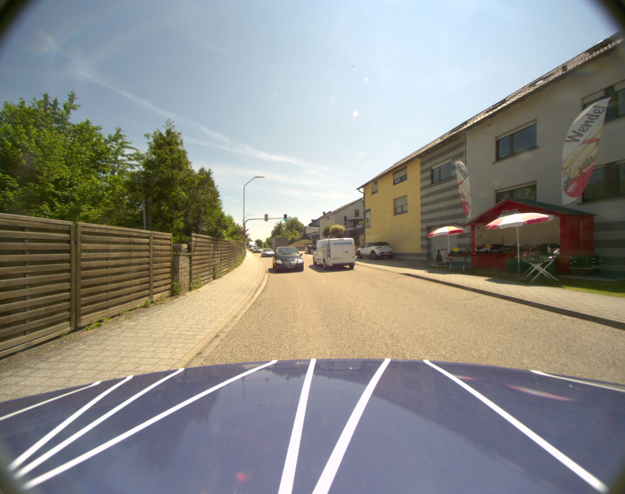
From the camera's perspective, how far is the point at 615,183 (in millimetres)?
7768

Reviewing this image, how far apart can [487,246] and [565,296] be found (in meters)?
5.85

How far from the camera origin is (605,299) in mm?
5297

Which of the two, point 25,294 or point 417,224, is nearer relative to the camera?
point 25,294

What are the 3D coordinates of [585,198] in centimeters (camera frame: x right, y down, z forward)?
(1053, -198, 851)

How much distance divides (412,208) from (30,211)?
20.5 metres

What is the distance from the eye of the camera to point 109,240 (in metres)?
4.39

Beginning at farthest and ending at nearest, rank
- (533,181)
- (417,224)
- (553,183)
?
(417,224) → (533,181) → (553,183)

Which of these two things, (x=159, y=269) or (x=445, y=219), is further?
(x=445, y=219)

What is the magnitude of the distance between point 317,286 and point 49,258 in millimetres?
7225

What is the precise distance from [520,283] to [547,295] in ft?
5.72

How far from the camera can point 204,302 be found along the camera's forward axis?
6.45 m

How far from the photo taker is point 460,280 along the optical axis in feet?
28.2

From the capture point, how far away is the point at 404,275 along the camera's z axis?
1078 centimetres

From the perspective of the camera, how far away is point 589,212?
27.1 ft

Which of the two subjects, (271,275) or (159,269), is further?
(271,275)

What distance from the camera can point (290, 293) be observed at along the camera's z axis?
26.5 ft

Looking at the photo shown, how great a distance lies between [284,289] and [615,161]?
41.7 feet

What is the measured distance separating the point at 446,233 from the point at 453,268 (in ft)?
8.10

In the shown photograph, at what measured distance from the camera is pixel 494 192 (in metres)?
11.4

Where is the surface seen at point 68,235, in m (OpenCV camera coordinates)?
(-4.08, -0.24, 3.65)

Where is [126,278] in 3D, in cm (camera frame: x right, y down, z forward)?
(-411, 64, 483)

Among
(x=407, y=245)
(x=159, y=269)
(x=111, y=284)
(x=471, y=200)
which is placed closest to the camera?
(x=111, y=284)
